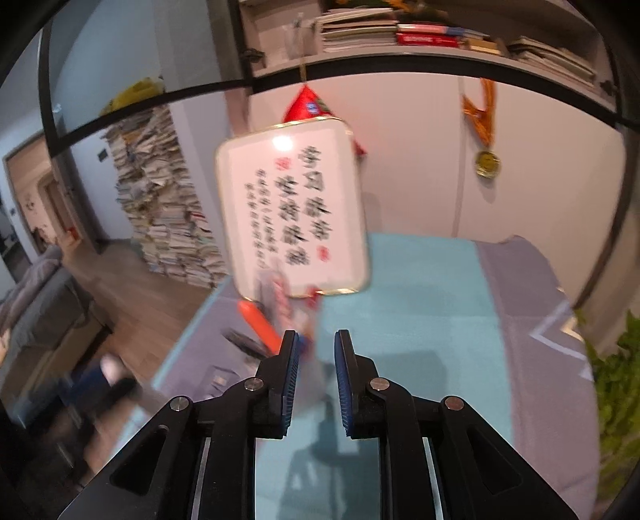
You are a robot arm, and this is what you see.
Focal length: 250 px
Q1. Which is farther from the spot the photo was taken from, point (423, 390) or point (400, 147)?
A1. point (400, 147)

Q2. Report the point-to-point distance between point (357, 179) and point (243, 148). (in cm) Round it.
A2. 16 cm

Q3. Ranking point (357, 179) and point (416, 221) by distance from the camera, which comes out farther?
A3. point (416, 221)

